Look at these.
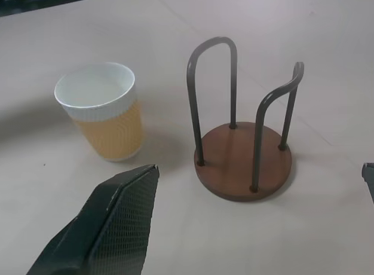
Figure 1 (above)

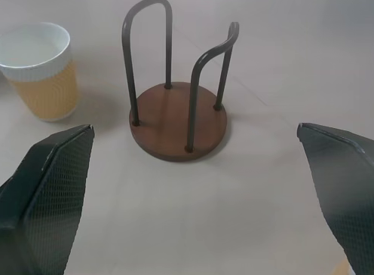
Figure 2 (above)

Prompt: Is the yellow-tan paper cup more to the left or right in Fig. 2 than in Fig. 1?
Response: Left.

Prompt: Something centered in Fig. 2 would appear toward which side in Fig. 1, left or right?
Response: Right.

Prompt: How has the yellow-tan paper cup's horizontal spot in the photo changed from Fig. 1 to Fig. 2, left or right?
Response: Left.

